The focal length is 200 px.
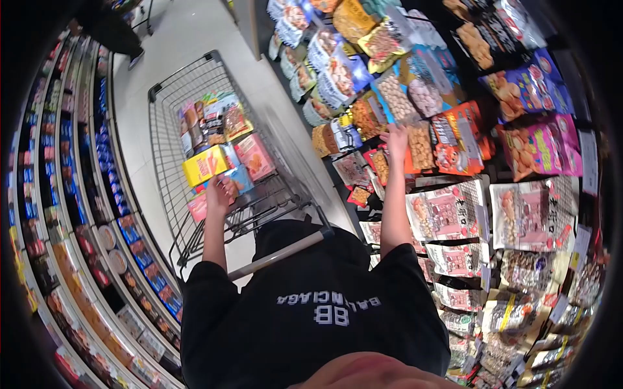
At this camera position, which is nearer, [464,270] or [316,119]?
[464,270]

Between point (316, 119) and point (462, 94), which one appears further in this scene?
point (316, 119)

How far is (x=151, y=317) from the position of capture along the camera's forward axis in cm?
89.2

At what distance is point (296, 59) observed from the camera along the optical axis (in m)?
0.985

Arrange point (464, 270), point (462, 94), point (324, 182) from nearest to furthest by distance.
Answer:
1. point (462, 94)
2. point (464, 270)
3. point (324, 182)

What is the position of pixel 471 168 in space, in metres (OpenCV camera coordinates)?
(0.382, -0.083, 0.356)

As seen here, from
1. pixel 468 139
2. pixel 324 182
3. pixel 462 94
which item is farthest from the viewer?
pixel 324 182

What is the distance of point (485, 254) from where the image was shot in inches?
16.55

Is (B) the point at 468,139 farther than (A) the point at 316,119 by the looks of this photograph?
No

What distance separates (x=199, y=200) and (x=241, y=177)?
0.706ft

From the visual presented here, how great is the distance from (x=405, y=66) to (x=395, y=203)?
0.367m

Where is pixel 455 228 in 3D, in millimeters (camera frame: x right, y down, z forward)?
(437, 77, 487)

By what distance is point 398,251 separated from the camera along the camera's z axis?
40.0 centimetres

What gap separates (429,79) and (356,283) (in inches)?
19.83

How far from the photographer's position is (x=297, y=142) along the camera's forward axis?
135.3 centimetres

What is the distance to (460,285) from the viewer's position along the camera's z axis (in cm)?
55.8

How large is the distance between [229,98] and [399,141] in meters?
0.789

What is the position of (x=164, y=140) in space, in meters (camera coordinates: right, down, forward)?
(-0.609, -0.260, 0.636)

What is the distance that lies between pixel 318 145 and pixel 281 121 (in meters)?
0.389

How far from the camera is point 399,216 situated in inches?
16.82

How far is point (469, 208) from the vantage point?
0.429 meters

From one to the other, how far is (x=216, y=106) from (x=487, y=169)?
3.523 feet

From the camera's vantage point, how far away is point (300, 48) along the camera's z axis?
0.892 meters
